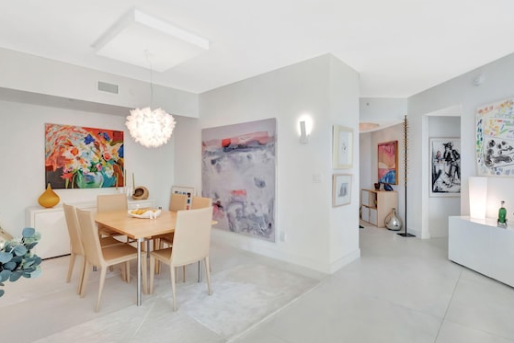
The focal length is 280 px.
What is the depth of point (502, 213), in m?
3.248
